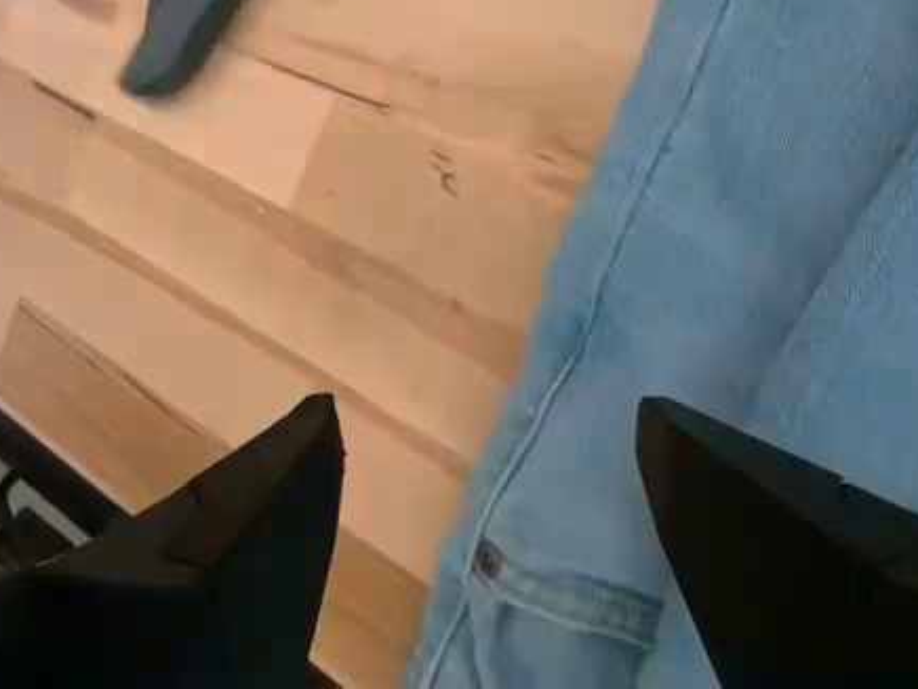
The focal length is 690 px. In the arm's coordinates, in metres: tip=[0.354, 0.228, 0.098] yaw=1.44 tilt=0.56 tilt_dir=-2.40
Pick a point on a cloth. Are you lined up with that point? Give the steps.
Cloth: at (830, 274)
Where the gripper would land: (606, 376)
Error right in the image: about 0.054 m
Error up in the image: about 0.027 m
Image right, in the arm's axes = (cos(yaw), sin(yaw)) = (cos(1.44), sin(1.44)) = (0.130, 0.991)
Image up, in the arm's axes = (-sin(yaw), cos(yaw)) = (-0.991, 0.130)
Move = error right * image right + error up * image up = 0.054 * (0.130, 0.991) + 0.027 * (-0.991, 0.130) = (-0.020, 0.057) m
Goal = tip + move = (0.354, 0.228) + (-0.020, 0.057) = (0.334, 0.285) m
Length of the move = sqrt((-0.020)^2 + 0.057^2) = 0.060 m
Lined up (within 0.02 m)? 0.060 >= 0.02, so no
